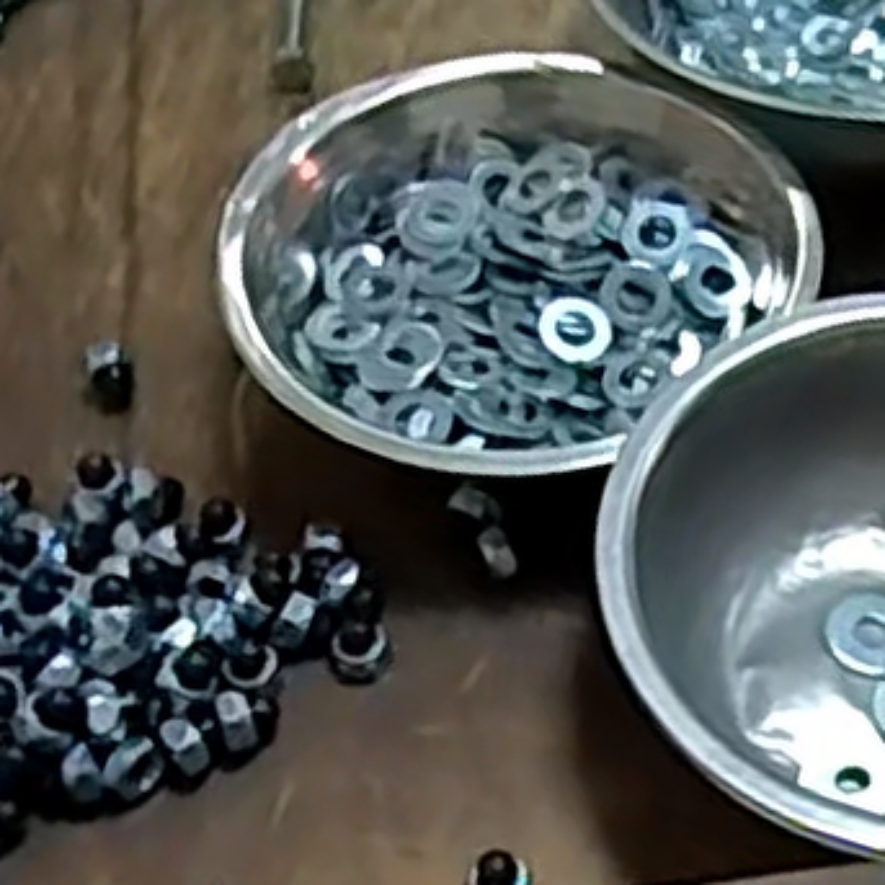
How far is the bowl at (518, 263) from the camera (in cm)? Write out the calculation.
Edges: (216, 263), (824, 263)
Physical size ≈ 20.2 cm
Size in the image = 824 − 216 = 608 px
Focal length ≈ 1670 px
Depth = focal length × physical size / size in the image = 1670 × 20.2 / 608 = 55.5 cm
